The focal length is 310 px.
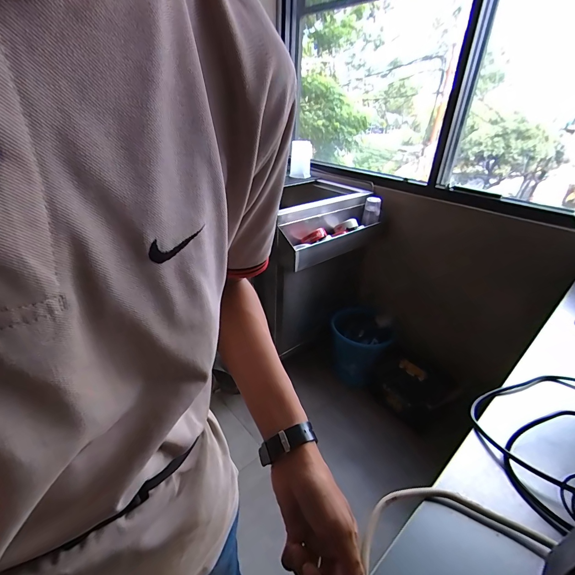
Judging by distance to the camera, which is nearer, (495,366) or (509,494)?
(509,494)

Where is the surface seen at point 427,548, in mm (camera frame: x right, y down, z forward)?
(183, 340, 406)

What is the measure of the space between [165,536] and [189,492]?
0.039 metres

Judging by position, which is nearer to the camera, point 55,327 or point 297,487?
point 55,327

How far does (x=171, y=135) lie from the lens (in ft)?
0.566

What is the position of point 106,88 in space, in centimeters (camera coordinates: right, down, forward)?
(-8.3, -9.1, 14.2)

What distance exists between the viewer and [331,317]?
1780mm

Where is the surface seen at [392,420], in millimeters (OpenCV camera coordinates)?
(477, 609, 1420)

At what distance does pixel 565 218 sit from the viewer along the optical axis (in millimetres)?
1024

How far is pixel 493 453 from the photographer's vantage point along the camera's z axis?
0.450 m

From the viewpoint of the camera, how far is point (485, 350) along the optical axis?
129.4 centimetres

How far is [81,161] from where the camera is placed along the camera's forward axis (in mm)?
145

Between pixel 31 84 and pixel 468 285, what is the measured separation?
1.500 meters

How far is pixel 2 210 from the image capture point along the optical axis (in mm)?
126

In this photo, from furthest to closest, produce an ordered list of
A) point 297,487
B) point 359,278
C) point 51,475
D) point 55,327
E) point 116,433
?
point 359,278
point 297,487
point 116,433
point 51,475
point 55,327

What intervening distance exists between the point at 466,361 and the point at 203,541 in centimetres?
134.8

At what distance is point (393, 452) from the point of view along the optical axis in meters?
1.356

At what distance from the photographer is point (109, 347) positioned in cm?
19.1

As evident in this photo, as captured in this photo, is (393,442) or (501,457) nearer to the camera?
(501,457)

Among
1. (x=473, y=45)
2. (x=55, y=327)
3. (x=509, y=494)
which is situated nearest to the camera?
(x=55, y=327)

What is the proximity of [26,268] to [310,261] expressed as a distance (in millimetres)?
1049

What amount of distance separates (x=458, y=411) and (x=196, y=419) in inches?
48.27

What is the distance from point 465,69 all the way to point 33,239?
1.406 meters
